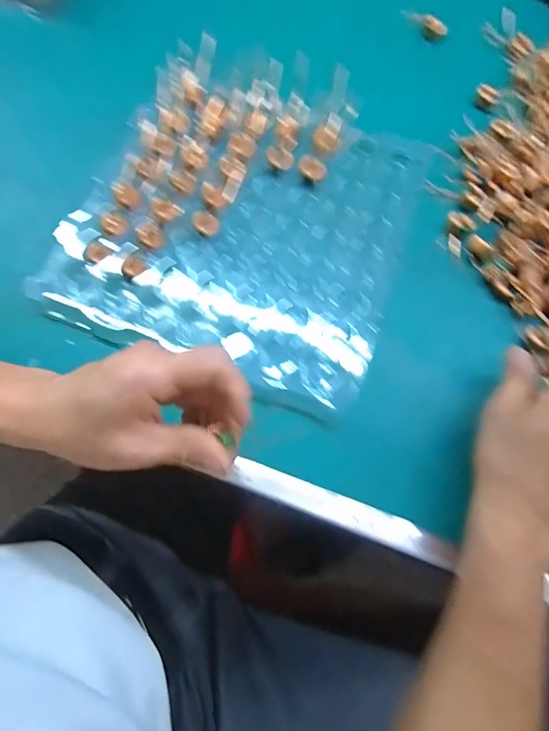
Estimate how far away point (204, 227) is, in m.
0.35
